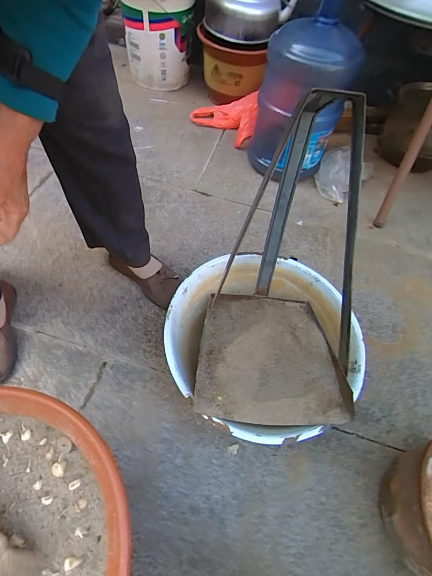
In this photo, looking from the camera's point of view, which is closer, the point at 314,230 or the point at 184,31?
the point at 314,230

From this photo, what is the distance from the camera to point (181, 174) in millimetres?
1080

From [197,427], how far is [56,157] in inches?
22.66

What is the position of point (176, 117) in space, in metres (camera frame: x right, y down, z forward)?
(-0.170, -0.721, 1.289)

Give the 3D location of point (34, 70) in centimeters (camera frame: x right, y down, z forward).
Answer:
(-19.8, -23.6, 32.8)

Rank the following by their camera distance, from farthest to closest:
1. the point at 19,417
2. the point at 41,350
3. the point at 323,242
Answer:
the point at 323,242
the point at 41,350
the point at 19,417

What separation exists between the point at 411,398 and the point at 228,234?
2.056 ft

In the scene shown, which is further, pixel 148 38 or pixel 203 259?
pixel 148 38

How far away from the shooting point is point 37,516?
1.089ft

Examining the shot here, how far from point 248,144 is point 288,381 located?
938mm

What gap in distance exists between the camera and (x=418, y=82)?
45.51 inches

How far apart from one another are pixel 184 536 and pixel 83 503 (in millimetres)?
268

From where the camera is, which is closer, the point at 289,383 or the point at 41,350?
the point at 289,383

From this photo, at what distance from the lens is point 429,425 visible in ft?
2.171

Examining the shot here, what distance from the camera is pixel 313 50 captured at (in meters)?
0.843

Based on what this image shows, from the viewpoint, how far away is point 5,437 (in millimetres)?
371

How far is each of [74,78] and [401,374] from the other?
830 mm

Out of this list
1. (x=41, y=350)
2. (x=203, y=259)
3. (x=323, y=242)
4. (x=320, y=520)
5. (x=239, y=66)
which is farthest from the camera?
(x=239, y=66)

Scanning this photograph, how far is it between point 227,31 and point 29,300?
3.794 ft

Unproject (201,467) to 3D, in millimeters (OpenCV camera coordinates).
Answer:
(-29, 347, 572)

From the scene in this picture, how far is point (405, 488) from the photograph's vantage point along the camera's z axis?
18.50 inches

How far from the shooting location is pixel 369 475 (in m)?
0.585

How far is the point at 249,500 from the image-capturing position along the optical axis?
549 millimetres
